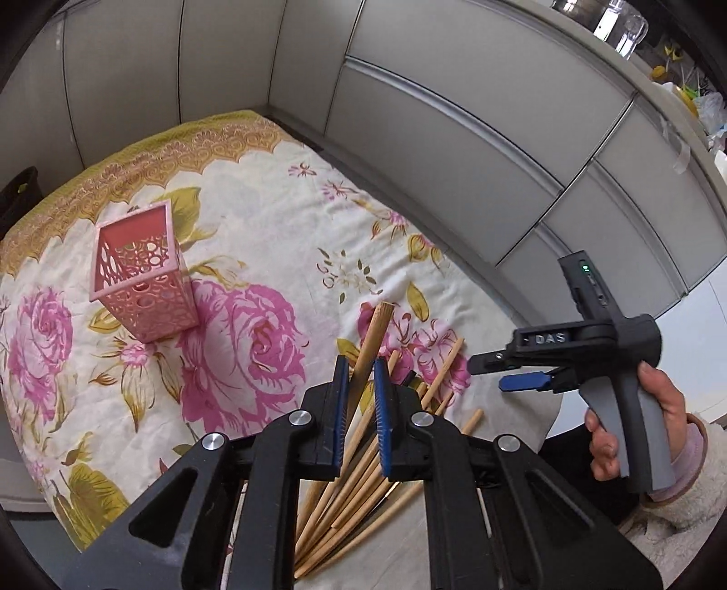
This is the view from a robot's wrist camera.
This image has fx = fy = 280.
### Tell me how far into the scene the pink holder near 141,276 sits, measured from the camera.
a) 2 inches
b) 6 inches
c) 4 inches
b)

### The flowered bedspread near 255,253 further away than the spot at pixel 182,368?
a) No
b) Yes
b)

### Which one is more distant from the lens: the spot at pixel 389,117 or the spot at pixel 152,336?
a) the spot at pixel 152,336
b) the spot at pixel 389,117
b)

